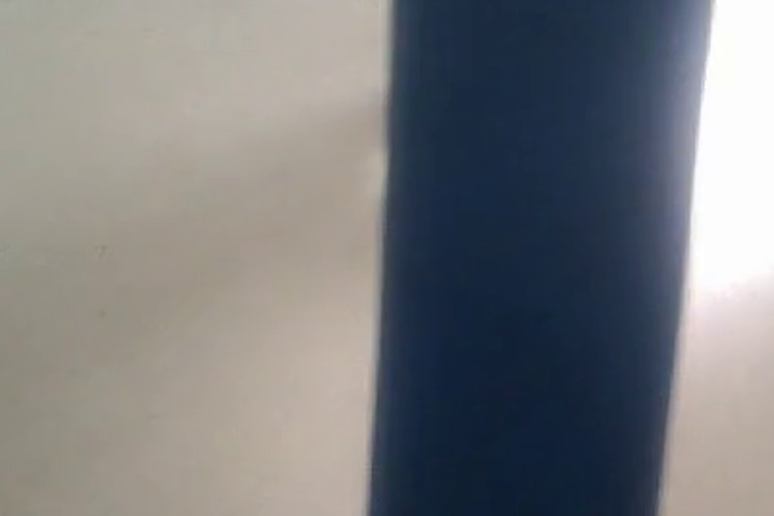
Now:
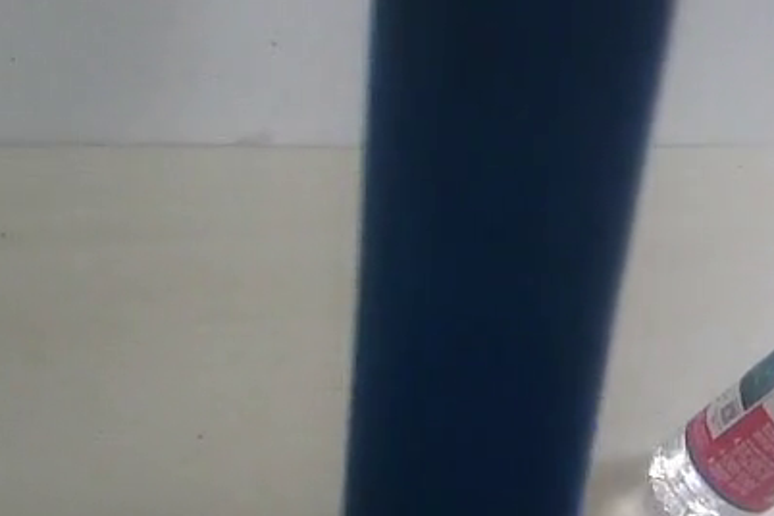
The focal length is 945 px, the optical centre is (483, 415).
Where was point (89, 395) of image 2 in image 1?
out of view
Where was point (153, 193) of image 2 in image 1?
out of view
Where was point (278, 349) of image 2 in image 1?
out of view
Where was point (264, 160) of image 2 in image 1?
out of view
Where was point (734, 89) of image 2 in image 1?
out of view
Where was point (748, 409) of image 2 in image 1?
out of view
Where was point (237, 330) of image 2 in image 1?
out of view
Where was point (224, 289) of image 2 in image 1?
out of view
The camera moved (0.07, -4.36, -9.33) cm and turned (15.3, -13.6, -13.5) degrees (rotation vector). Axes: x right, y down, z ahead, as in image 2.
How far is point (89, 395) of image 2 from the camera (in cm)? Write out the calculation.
Same point in image 1: out of view, so can't triangulate
Estimated depth ~ 38.6 cm
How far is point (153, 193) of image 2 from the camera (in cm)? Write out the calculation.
Same point in image 1: out of view, so can't triangulate
Estimated depth ~ 46.8 cm
